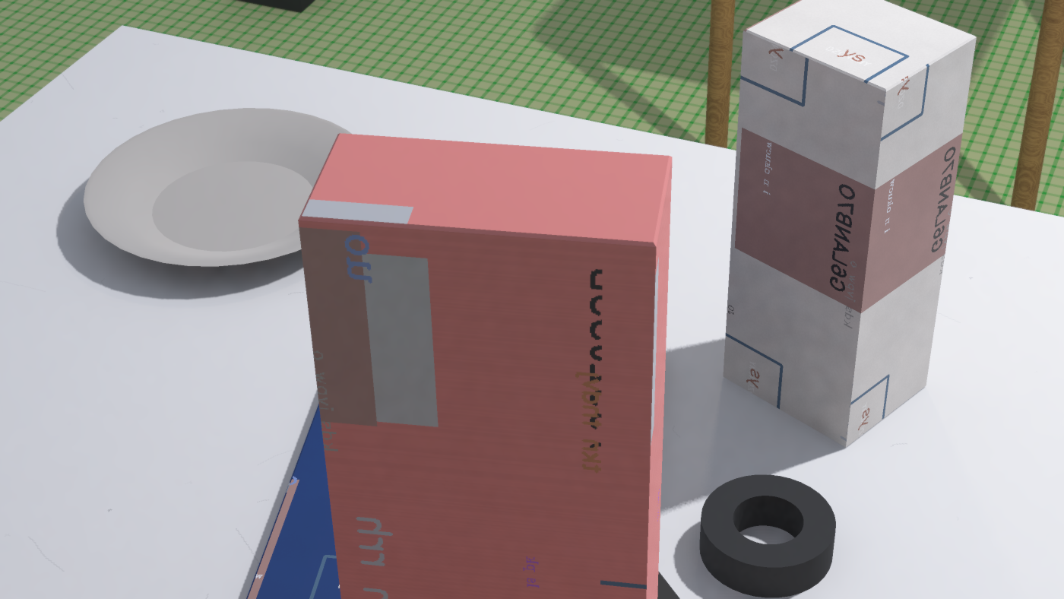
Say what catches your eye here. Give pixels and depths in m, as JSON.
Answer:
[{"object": "box", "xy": [842, 207], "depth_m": 0.820}]

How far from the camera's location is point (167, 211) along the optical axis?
3.489 feet

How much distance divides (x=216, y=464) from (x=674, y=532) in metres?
0.227

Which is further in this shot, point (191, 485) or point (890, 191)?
point (191, 485)

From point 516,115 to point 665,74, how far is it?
52.29 inches

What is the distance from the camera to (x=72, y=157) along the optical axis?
112.1cm

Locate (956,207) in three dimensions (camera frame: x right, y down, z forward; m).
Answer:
(0.248, -0.053, 1.059)

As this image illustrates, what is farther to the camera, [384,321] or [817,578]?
[817,578]

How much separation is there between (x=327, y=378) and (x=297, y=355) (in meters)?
0.492

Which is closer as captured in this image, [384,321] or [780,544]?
[384,321]

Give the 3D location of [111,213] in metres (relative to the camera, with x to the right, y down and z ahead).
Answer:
(-0.242, -0.050, 1.044)

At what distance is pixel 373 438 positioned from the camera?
482 mm

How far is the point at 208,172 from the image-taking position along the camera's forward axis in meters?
1.097

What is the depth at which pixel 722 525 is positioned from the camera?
2.697ft

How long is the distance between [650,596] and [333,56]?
2.058 metres

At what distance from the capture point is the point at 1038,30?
8.313ft

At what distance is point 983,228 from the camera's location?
104.2cm

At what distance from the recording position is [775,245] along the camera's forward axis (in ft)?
2.834
